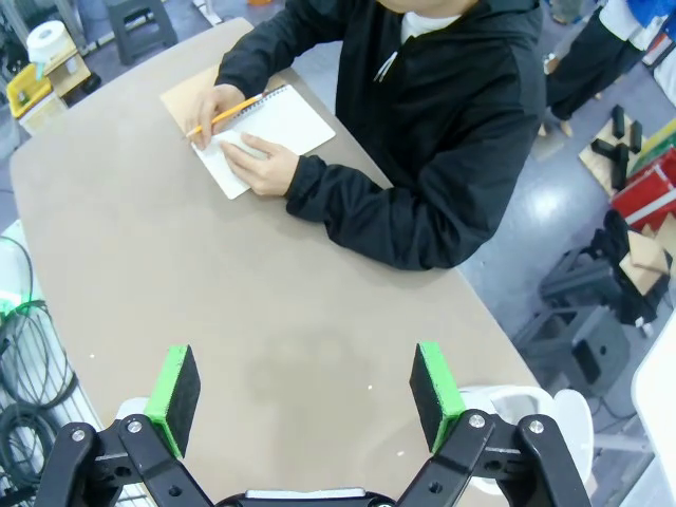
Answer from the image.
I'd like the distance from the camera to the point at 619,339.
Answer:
That's 42.9 in.
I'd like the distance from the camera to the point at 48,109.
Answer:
That's 57.2 in.
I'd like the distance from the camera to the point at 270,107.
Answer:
That's 25.1 in.
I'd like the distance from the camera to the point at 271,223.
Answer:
That's 22.9 in.
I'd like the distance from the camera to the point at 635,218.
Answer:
That's 58.5 in.
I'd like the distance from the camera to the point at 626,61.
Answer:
That's 44.8 in.
